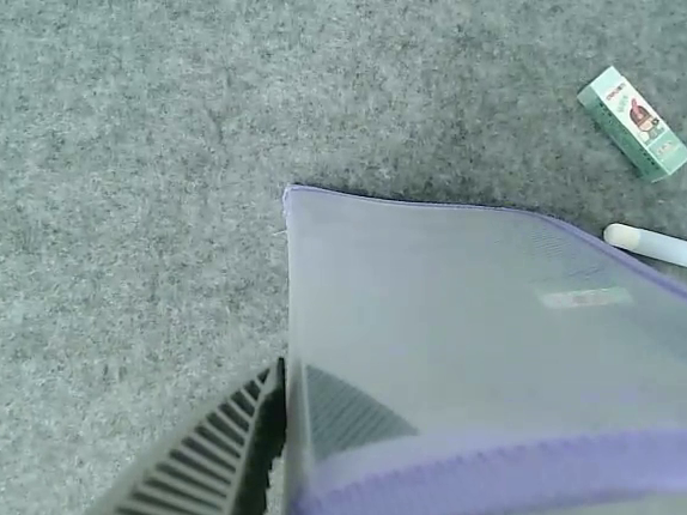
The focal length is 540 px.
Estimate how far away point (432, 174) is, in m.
0.27
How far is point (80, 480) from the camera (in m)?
0.26
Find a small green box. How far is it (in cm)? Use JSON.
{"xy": [612, 101], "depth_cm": 26.2}
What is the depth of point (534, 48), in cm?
27.8
